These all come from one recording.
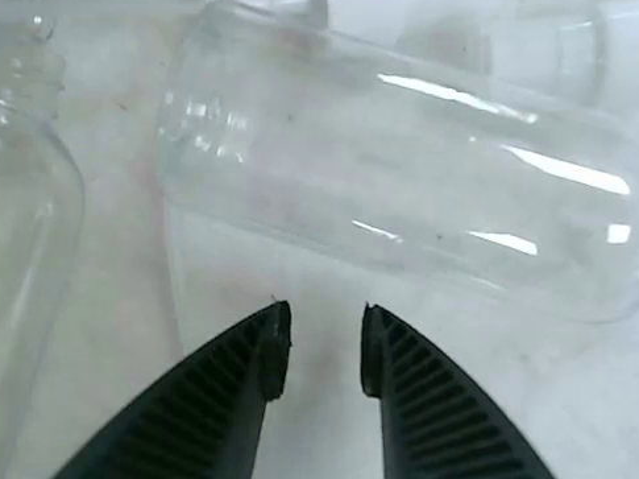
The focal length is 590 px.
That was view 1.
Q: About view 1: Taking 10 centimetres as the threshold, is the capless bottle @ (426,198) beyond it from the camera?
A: Yes
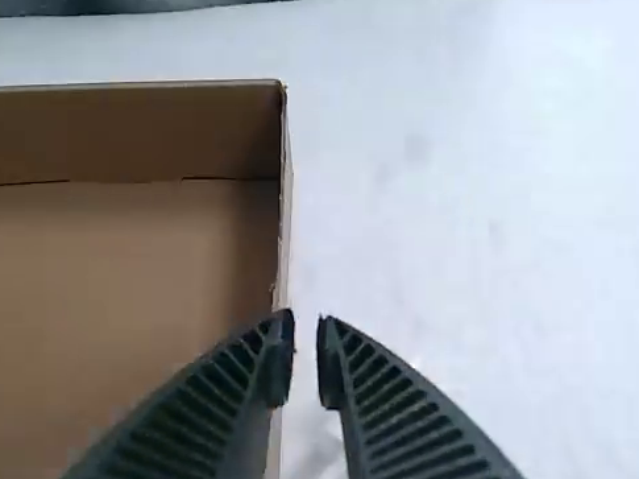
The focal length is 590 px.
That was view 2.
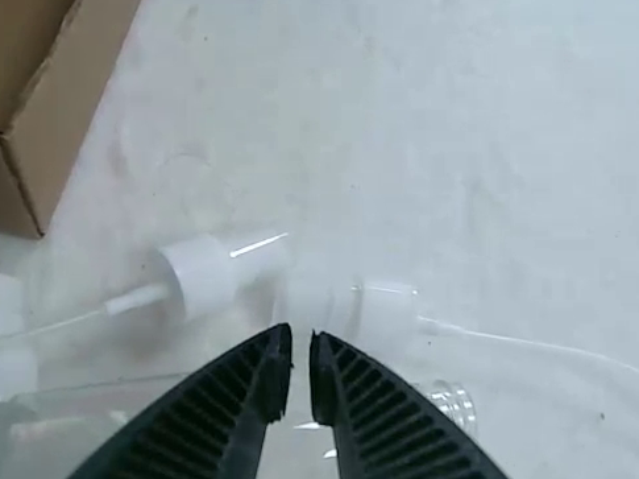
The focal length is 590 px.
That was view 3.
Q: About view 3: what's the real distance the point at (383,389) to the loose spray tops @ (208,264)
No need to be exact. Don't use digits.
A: Ten centimetres
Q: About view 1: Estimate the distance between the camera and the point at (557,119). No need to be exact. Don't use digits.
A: Eighteen centimetres
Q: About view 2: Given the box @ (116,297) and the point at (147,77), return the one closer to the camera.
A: The box @ (116,297)
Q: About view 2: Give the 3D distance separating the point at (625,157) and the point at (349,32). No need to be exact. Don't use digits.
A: Twenty centimetres
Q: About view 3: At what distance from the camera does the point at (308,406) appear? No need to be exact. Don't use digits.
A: Twenty centimetres
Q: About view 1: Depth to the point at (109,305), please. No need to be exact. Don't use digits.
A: Seventeen centimetres
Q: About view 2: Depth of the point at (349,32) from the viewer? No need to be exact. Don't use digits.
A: Forty-two centimetres
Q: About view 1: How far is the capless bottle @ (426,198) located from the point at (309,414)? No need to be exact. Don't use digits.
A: Seven centimetres
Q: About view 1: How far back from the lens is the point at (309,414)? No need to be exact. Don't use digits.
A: Seventeen centimetres
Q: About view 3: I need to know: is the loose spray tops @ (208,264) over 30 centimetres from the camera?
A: No
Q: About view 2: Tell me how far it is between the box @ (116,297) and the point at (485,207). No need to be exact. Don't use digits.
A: Nineteen centimetres
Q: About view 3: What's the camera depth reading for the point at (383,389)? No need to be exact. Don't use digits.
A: Eleven centimetres
